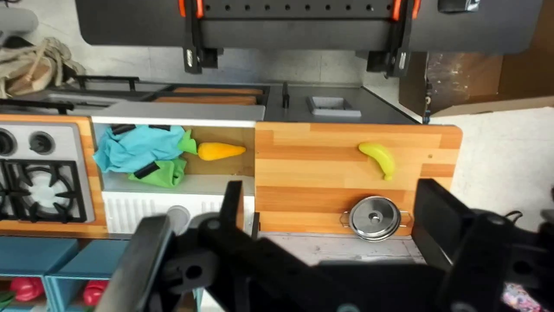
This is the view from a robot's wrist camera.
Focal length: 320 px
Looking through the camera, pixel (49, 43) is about 1140 mm away.
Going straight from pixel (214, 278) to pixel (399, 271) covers 58 mm.
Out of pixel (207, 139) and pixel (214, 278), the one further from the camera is pixel (207, 139).
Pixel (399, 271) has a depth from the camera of 89 mm.
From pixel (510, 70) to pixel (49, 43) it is 1632 mm.
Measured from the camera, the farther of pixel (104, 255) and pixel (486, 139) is pixel (486, 139).
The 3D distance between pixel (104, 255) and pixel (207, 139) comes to 333 mm.
